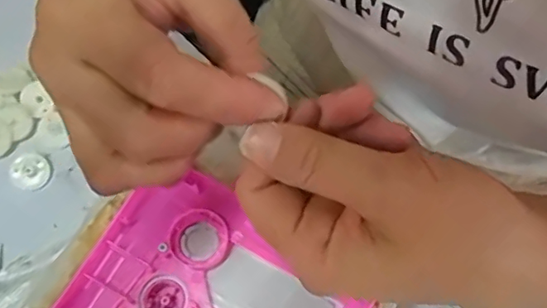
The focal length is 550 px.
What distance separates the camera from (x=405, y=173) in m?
0.18

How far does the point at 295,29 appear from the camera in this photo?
1.420ft

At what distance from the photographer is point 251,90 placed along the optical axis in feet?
0.61

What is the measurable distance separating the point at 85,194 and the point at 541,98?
25.0 cm

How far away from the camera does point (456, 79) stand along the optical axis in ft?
0.82

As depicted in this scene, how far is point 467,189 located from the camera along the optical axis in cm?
18.5

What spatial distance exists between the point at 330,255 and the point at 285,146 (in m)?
0.04

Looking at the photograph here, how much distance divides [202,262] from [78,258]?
0.06m

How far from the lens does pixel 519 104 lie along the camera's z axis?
237 mm

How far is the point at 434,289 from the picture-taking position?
0.19 metres

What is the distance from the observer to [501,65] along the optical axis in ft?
0.75

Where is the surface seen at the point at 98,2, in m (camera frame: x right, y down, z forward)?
(-0.058, -0.049, 0.180)

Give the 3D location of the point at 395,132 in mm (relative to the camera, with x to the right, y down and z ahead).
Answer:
(48, -8, 215)

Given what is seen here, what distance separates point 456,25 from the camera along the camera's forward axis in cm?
22.8

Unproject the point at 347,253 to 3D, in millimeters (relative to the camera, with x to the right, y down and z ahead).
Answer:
(26, 36, 193)
